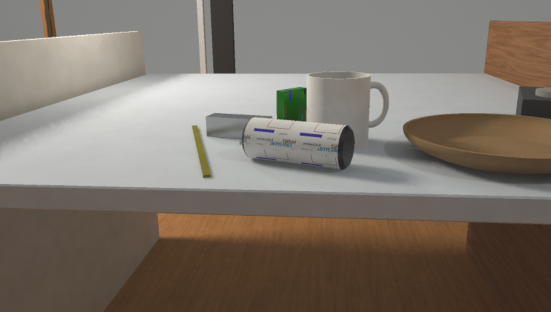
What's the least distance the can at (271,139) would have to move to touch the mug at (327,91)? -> 4.5 centimetres
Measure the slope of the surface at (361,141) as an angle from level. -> 90 deg
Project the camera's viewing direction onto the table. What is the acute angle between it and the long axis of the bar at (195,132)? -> 12 deg
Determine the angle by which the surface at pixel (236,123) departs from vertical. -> 0 deg
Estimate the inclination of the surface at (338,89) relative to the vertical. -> 0 deg
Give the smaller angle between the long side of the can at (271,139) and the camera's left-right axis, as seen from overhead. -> 26 deg
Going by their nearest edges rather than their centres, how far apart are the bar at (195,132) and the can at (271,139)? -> 4.8 centimetres
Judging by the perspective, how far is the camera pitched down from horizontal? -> 16 deg
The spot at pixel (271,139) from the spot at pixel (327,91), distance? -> 11.4 centimetres
